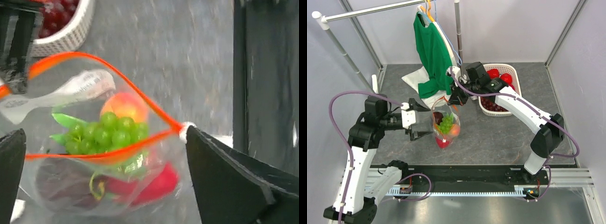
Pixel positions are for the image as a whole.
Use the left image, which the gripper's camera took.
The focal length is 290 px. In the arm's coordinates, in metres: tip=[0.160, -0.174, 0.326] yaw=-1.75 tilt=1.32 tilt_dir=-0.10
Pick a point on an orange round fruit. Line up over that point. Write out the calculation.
Orange round fruit: pixel (123, 104)
Spot straight below the gripper: (173, 198)
Gap right in the image: about -0.031 m
Gap up in the image: about 0.091 m
Image right, in the arm's axes = (cos(yaw), sin(yaw)) = (cos(-1.75), sin(-1.75)) = (-0.178, -0.984)
Image up, in the arm's axes = (-sin(yaw), cos(yaw)) = (0.984, -0.178)
Move = gap right * image right + gap up * image up = -0.031 * (-0.178, -0.984) + 0.091 * (0.984, -0.178) = (0.095, 0.014) m
New position = tip + move = (0.160, -0.174) + (0.095, 0.014) = (0.255, -0.160) m
Length of the move = sqrt(0.095^2 + 0.014^2) = 0.096 m
Lined up to begin with (within 0.02 m)? 0.096 >= 0.02, so no
